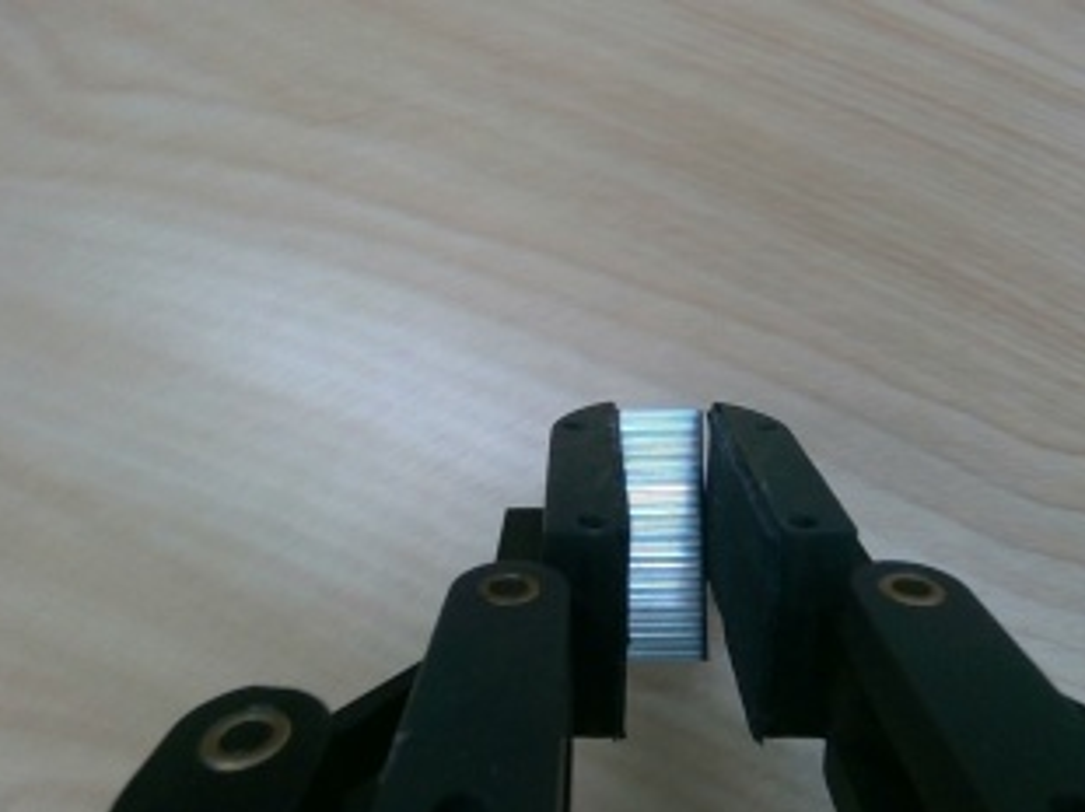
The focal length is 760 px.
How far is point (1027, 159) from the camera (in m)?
0.148
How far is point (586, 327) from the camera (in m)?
0.140
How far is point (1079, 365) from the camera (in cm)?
13.4
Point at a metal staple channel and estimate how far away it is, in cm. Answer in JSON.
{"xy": [656, 428], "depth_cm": 10.8}
